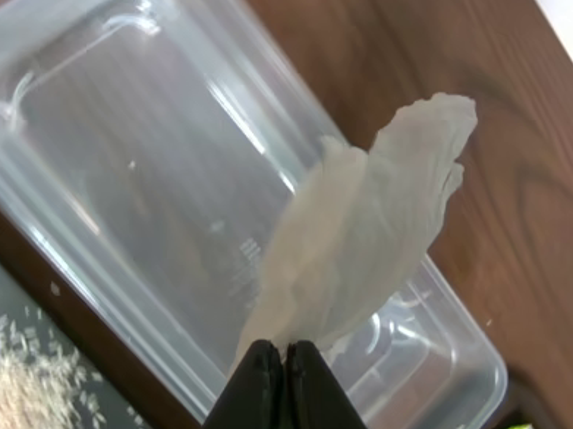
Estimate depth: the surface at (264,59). 32.5 centimetres
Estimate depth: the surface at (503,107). 38.2 centimetres
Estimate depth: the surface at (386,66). 35.2 centimetres
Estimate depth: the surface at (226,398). 6.9 centimetres
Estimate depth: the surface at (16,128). 27.9 centimetres
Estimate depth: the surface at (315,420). 6.3 centimetres
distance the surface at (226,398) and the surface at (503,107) 37.9 centimetres
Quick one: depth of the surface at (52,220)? 28.6 centimetres
